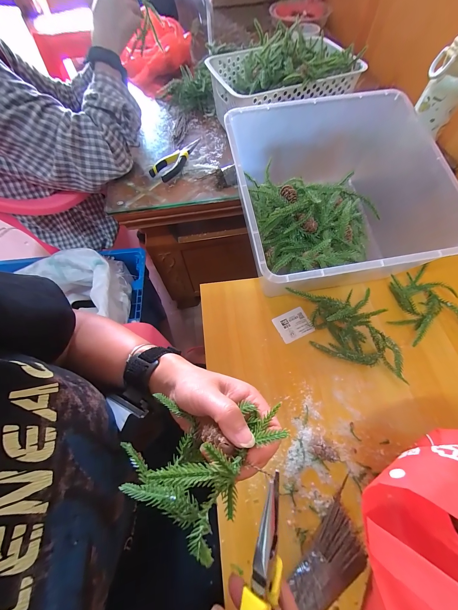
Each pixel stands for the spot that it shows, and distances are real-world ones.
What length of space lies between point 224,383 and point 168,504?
0.088m

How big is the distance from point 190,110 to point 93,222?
42.9cm

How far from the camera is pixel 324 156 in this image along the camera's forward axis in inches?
17.59

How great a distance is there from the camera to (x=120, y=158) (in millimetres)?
502

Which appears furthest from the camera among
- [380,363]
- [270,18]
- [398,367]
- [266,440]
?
[270,18]

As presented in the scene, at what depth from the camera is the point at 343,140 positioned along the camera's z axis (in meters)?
0.421

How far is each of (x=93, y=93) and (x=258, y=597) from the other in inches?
28.23

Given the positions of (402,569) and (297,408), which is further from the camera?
(297,408)

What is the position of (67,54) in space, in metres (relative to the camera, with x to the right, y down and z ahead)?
(-0.883, -1.369, 1.267)

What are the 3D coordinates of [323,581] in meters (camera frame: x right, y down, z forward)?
(0.099, 0.291, 0.244)

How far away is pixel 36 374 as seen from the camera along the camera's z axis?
0.178 m

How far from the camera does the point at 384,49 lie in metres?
0.793

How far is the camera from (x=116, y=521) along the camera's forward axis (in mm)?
208

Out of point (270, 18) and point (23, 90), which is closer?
point (23, 90)

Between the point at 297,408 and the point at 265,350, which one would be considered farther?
the point at 265,350

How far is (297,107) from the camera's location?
0.372 metres

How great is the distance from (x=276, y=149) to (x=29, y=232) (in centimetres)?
70.3

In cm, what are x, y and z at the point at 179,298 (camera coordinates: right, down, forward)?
(-19.3, -2.4, 90.6)

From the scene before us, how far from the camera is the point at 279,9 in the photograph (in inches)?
37.91

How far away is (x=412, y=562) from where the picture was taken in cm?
16.9

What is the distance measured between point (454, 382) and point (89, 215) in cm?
91.0

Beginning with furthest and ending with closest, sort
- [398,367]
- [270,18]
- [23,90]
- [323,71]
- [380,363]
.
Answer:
1. [270,18]
2. [323,71]
3. [23,90]
4. [380,363]
5. [398,367]

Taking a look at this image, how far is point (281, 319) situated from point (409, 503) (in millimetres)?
256
